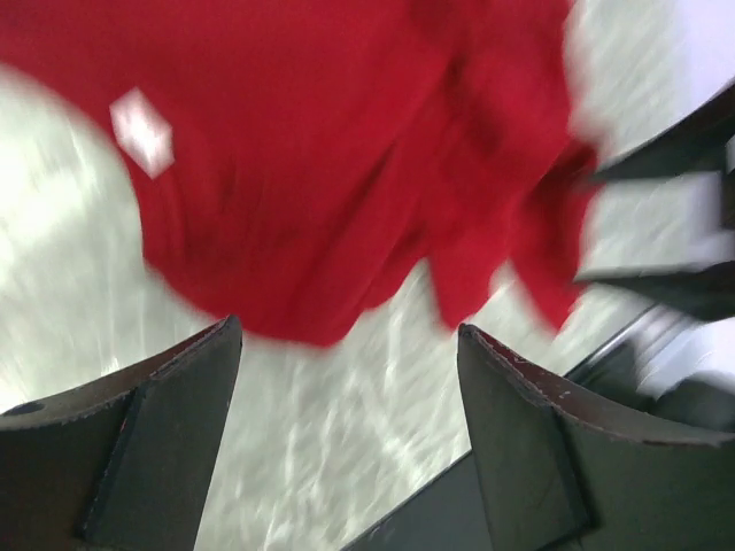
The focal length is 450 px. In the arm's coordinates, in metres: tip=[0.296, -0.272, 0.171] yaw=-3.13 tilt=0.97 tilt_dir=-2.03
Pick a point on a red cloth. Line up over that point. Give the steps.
Red cloth: at (361, 138)
Going straight down, the gripper lands at: (223, 294)
Error right in the picture ≈ 0.084 m
Error up in the picture ≈ 0.101 m
Picture right, in the arm's axes = (cos(yaw), sin(yaw)) = (cos(-3.13), sin(-3.13)) = (-1.000, -0.012)
Picture up, in the arm's axes = (-sin(yaw), cos(yaw)) = (0.012, -1.000)
Move = error right * picture right + error up * picture up = 0.084 * (-1.000, -0.012) + 0.101 * (0.012, -1.000) = (-0.083, -0.102) m
Target = tip + move = (0.296, -0.272) + (-0.083, -0.102) = (0.213, -0.374) m
Distance to move = sqrt((-0.083)^2 + (-0.102)^2) = 0.132 m
Already lined up (within 0.02 m)? 0.132 >= 0.02, so no
